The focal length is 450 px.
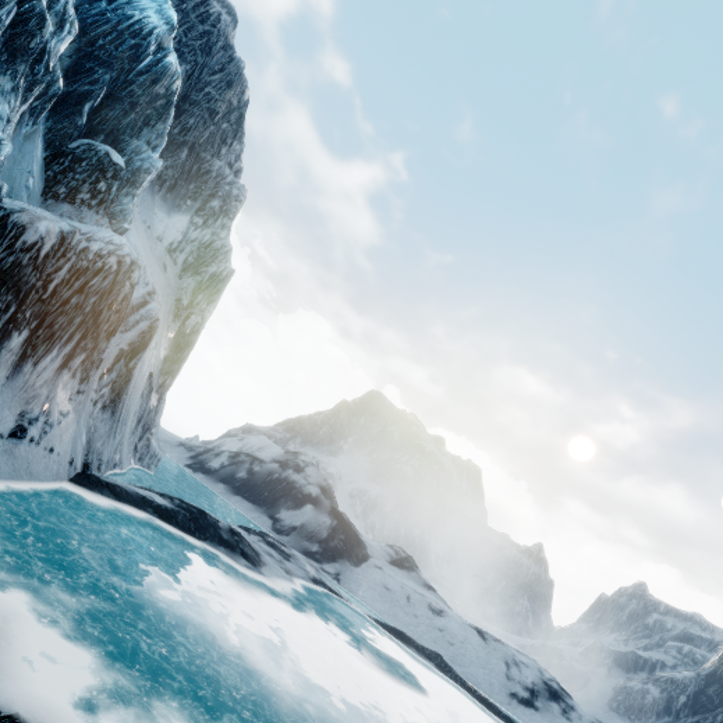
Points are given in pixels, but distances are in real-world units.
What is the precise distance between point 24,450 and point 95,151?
8234mm

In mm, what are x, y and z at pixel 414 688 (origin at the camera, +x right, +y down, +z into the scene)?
(1899, 11759, 15153)

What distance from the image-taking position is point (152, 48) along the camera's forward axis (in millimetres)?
13589

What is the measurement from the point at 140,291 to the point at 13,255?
767 cm

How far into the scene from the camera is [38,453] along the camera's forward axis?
1084cm

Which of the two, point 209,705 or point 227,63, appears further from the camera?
point 227,63

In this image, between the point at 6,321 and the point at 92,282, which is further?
the point at 92,282

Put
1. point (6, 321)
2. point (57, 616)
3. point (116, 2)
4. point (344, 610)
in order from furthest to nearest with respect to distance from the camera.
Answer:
point (344, 610) → point (116, 2) → point (6, 321) → point (57, 616)

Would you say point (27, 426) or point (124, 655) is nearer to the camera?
point (124, 655)

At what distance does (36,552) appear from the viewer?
26.0ft

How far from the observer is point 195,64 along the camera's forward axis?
2517 centimetres

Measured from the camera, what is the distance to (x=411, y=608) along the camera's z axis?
2839cm

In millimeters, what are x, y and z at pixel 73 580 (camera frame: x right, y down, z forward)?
(-5148, 3938, 7807)

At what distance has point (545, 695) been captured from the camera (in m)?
24.9

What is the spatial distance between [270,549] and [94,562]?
13297 mm

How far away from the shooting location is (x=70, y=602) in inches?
273

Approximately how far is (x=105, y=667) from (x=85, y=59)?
1412cm

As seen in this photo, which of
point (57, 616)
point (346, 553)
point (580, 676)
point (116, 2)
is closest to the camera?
point (57, 616)

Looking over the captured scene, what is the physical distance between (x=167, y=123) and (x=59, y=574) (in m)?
13.5

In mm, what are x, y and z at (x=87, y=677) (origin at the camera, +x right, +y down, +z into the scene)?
(-3523, 4081, 5524)

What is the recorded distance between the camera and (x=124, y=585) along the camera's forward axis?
8971mm

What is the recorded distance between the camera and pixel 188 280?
23.8 meters

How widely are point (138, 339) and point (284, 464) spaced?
23650 millimetres
